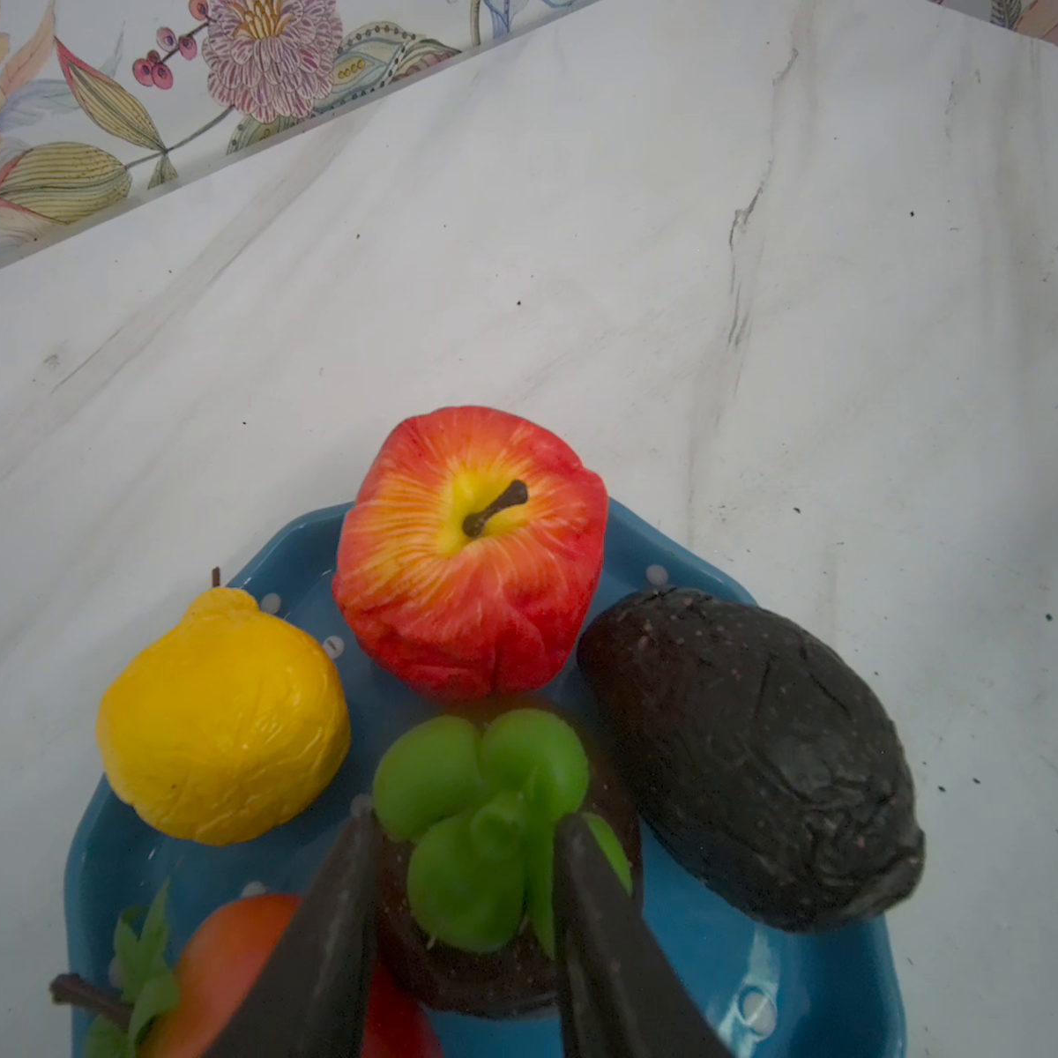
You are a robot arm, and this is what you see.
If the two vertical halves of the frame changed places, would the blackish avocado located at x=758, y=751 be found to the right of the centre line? no
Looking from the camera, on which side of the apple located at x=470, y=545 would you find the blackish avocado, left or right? right
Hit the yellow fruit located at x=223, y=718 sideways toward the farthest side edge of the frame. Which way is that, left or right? right
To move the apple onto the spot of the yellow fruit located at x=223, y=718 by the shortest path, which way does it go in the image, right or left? left
